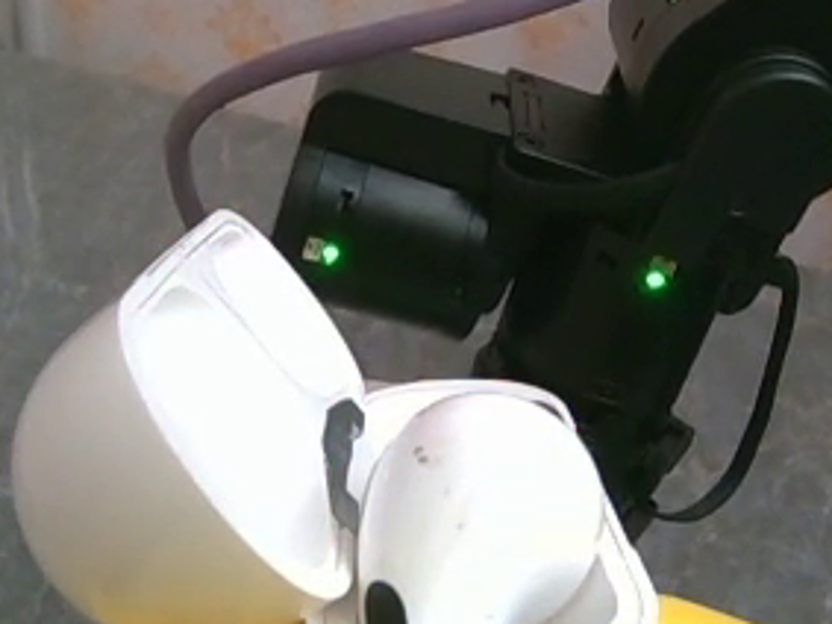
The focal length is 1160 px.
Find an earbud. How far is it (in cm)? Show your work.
Pixel: (483, 504)
Edges: (362, 508), (592, 559)
Apparent span = sqrt((592 - 362)^2 + (559 - 508)^2) = 236 px
True span: about 1.5 cm
Distance = focal length * true span / apparent span = 1160 * 1.5 / 236 = 7.4 cm
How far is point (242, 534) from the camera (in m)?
0.070
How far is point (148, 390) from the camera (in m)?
0.073
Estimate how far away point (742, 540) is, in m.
0.491
